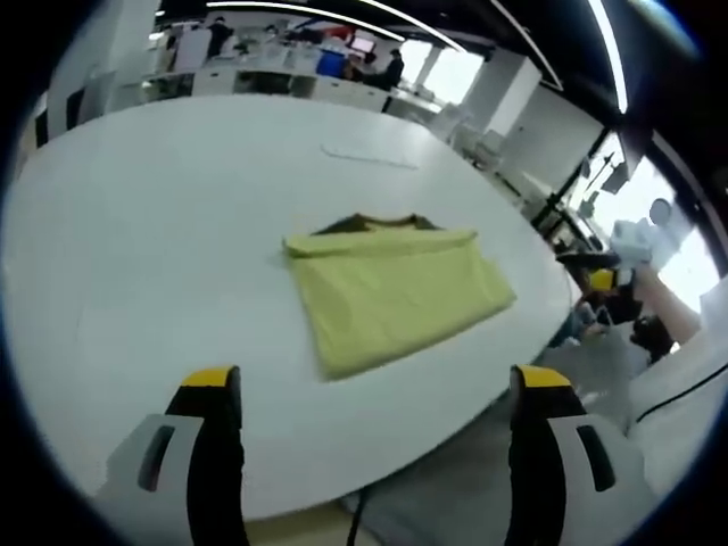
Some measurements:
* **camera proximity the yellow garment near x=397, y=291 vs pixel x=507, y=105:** the yellow garment near x=397, y=291
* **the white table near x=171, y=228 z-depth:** 242 mm
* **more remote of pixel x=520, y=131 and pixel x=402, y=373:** pixel x=520, y=131
